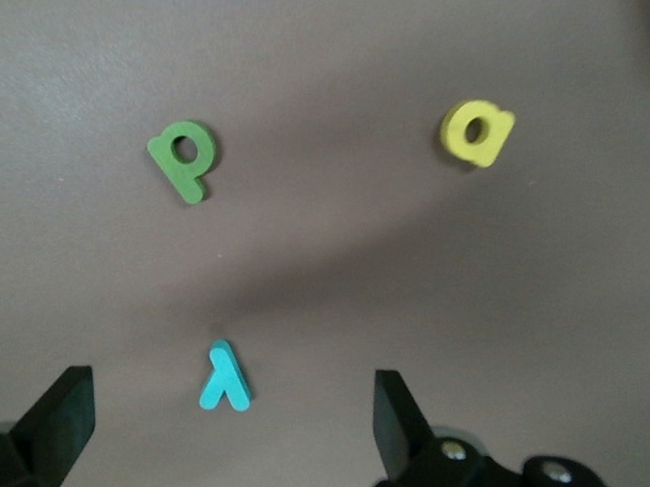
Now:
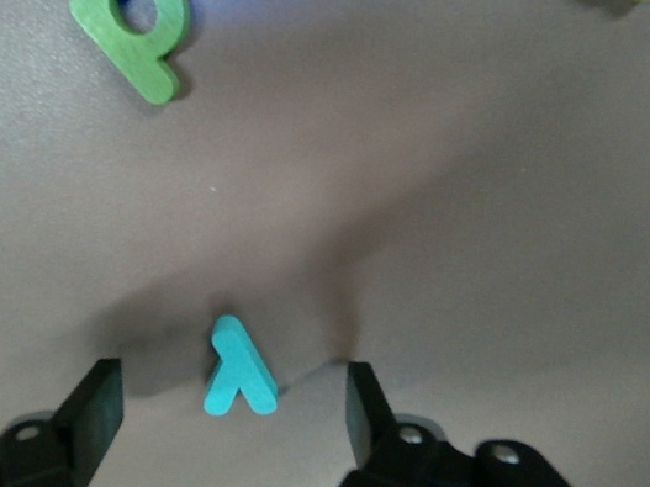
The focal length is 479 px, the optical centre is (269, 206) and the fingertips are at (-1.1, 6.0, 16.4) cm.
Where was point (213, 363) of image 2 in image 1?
[208, 371]
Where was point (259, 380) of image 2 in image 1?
[239, 385]
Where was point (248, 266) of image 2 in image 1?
[237, 307]
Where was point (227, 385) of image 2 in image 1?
[216, 388]
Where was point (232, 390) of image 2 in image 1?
[219, 392]
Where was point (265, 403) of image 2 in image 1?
[241, 402]
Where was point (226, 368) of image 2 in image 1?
[217, 375]
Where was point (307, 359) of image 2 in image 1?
[272, 372]
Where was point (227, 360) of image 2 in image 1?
[218, 370]
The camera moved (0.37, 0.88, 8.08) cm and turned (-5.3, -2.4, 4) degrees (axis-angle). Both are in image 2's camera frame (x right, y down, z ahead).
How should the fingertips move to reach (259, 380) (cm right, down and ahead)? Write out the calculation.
In image 1: (239, 385)
Lens distortion: small
With the camera's turn undone = (239, 385) rotated by (5.3, 2.4, -4) degrees = (270, 337)
Shift in y = 337 − 380 = -43 px
Pixels from centre = 337 − 206 = 131 px
Depth = (focal length × move down − pixels from centre × move ahead) ÷ shift = (479 × 0.88 − 131 × 8.08) ÷ (-43) = (421.52 − 1058.48) ÷ (-43) = -636.96 ÷ (-43) = 14.8 cm
Right of the camera = (x − centre x) × depth ÷ focal length = (259 − 269) × 14.8 ÷ 479 = -0.3 cm
Down from the camera = (y − centre y) × depth ÷ focal length = (380 − 206) × 14.8 ÷ 479 = 5.4 cm
From the fingertips = (right, down, depth) − fingertips = (-0.3, 5.4, 14.8) − (-1.1, 6.0, 16.4) = (0.8, -0.6, -1.6) cm
Between the fingers? yes
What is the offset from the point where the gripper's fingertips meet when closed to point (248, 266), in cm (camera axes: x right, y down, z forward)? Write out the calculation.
In image 1: (237, 307)
Lens distortion: small
With the camera's turn undone = (237, 307) rotated by (5.3, 2.4, -4) degrees = (263, 263)
Shift in x = 263 − 248 = 15 px
Pixels from centre = 263 − 269 = -6 px
Depth = (focal length × move right − pixels from centre × move ahead) ÷ shift = (479 × 0.37 − (-6) × 8.08) ÷ 15 = (177.23 − (-48.48)) ÷ 15 = 225.71 ÷ 15 = 15.0 cm
Right of the camera = (x − centre x) × depth ÷ focal length = (248 − 269) × 15.0 ÷ 479 = -0.7 cm
Down from the camera = (y − centre y) × depth ÷ focal length = (266 − 206) × 15.0 ÷ 479 = 1.9 cm
From the fingertips = (right, down, depth) − fingertips = (-0.7, 1.9, 15.0) − (-1.1, 6.0, 16.4) = (0.4, -4.1, -1.4) cm
Between the fingers? no
